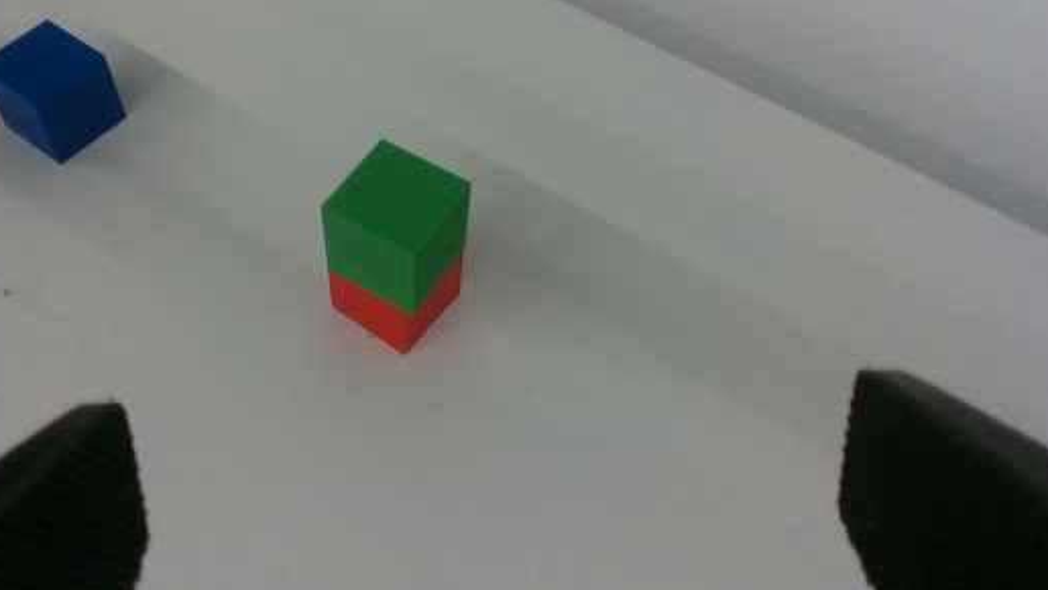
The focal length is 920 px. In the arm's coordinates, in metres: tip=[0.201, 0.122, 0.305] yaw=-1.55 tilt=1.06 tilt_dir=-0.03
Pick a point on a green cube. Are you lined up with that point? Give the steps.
Green cube: pixel (393, 212)
Going straight down, the gripper lands: below the image
Offset right in the image ≈ -0.018 m
Offset up in the image ≈ 0.230 m
Image right, in the arm's axes = (cos(yaw), sin(yaw)) = (cos(-1.55), sin(-1.55)) = (0.021, -1.000)
Image up, in the arm's axes = (-sin(yaw), cos(yaw)) = (1.000, 0.021)
Move = offset right × image right + offset up × image up = -0.018 × (0.021, -1.000) + 0.230 × (1.000, 0.021) = (0.230, 0.023) m
Goal = tip + move = (0.201, 0.122) + (0.230, 0.023) = (0.431, 0.145) m
Length of the move = √(0.230² + 0.023²) = 0.231 m
Lined up (within 0.02 m)? 0.231 ≥ 0.02, so no
